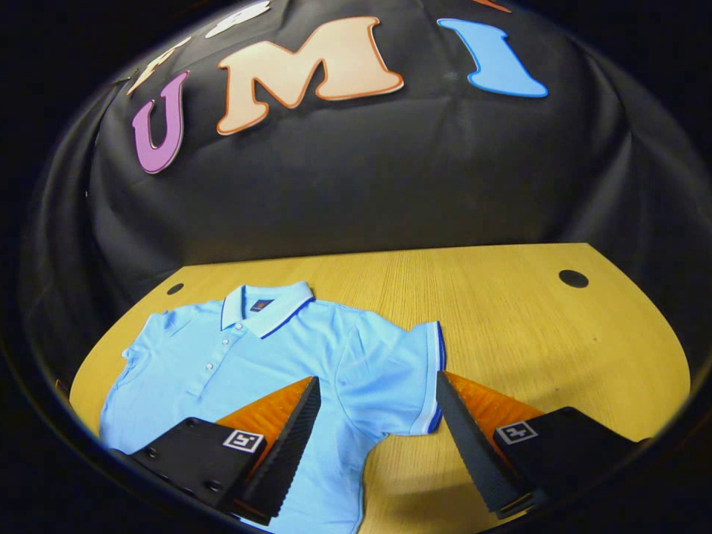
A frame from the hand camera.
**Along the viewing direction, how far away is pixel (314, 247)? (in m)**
0.498 metres

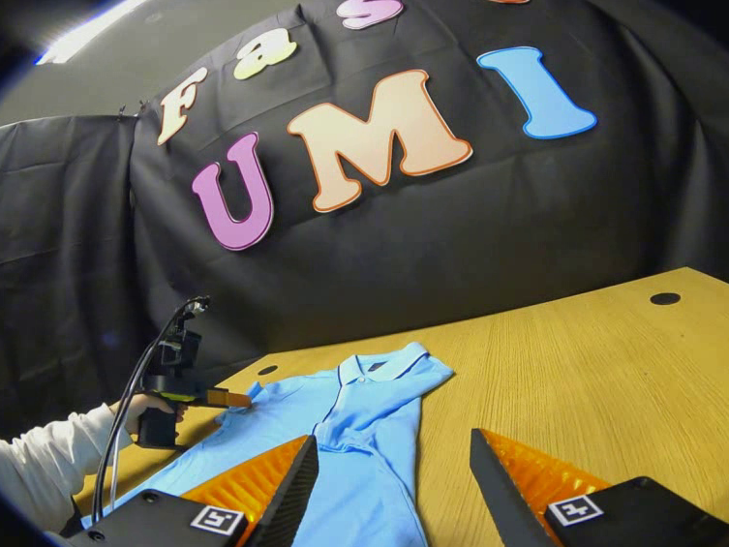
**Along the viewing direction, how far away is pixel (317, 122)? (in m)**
0.667 metres

